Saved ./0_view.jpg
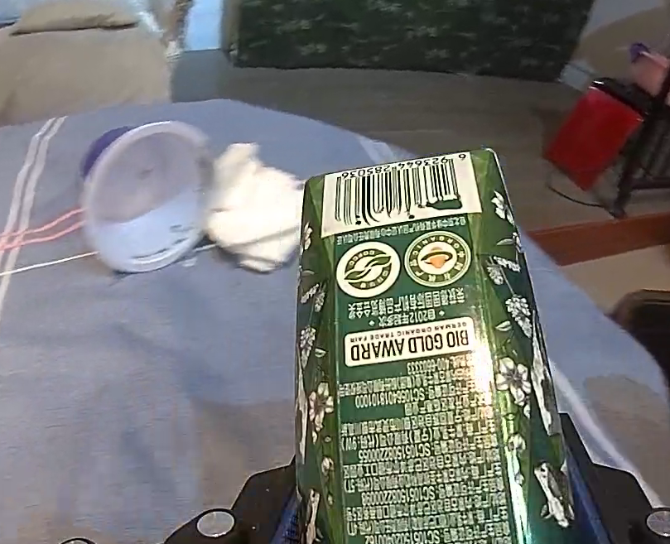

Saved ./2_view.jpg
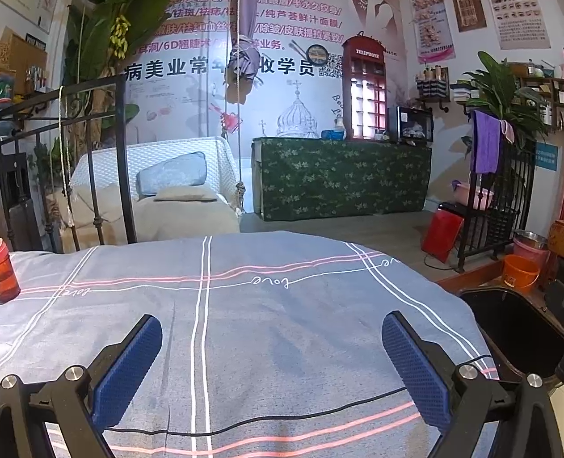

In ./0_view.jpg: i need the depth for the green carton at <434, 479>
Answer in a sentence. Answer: The range from the camera to the green carton at <434, 479> is 8.2 cm.
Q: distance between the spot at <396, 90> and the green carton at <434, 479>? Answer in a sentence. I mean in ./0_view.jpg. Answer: The spot at <396, 90> and the green carton at <434, 479> sit about 213.6 cm from each other.
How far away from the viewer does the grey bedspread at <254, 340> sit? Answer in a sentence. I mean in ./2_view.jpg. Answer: The scene depth at the grey bedspread at <254, 340> is 31.6 cm.
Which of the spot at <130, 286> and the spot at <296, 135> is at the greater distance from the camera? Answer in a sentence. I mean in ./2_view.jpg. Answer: Depth comparison of the spot at <130, 286> and the spot at <296, 135>: the farther is the spot at <296, 135>.
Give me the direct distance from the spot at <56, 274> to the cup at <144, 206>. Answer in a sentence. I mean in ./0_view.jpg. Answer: A string stretched from the spot at <56, 274> to the cup at <144, 206> would measure 7.9 cm.
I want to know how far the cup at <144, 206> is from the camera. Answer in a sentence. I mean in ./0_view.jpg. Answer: Seen from the camera, the cup at <144, 206> lies at a depth of 28.3 cm.
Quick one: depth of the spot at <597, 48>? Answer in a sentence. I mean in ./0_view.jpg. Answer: The z-distance from the camera to the spot at <597, 48> is 241.5 cm.
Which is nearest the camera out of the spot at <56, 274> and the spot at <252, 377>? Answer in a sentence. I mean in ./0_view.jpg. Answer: The nearer to the camera, of the spot at <56, 274> and the spot at <252, 377>, is the spot at <252, 377>.
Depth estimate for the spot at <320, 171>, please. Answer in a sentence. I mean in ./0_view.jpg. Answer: From the lens, the spot at <320, 171> is about 40.3 cm away.
